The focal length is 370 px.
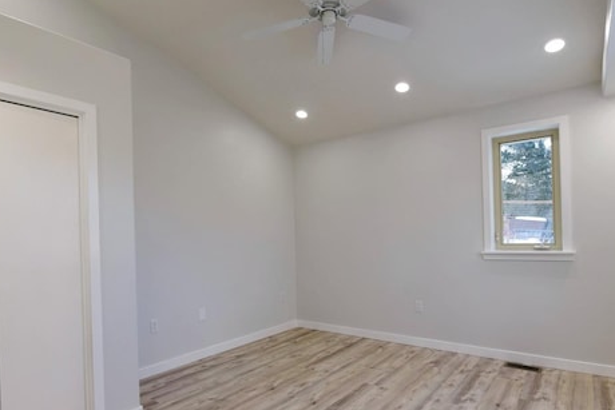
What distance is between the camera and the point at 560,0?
245cm

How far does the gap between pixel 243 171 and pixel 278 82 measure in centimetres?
114

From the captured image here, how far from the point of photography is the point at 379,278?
13.9ft

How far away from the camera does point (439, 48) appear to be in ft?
9.91

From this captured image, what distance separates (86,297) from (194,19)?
7.67 feet

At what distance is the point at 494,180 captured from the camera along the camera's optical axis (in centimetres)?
362

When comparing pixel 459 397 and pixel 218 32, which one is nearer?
pixel 459 397

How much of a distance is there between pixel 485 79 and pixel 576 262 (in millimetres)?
1769

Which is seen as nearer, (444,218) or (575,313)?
(575,313)

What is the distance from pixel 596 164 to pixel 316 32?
258 centimetres

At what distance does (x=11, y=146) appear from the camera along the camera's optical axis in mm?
2074

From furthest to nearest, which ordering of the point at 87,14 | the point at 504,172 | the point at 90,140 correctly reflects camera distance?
the point at 504,172 > the point at 87,14 > the point at 90,140

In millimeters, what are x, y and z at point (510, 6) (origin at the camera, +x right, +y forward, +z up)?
(1365, 2552, 1336)

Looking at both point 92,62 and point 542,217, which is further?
point 542,217

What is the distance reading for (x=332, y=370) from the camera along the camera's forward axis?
10.7 feet

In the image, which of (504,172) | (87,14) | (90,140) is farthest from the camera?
(504,172)

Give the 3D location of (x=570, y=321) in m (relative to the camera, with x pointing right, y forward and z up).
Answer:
(2.28, 3.12, -1.02)

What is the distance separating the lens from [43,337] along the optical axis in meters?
2.09

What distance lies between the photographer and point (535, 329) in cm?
327

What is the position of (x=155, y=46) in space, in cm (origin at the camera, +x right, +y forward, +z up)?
(-142, 354, 148)

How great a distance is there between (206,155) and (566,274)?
3.61m

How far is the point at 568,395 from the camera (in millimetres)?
2622

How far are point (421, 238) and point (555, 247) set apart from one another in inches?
47.3
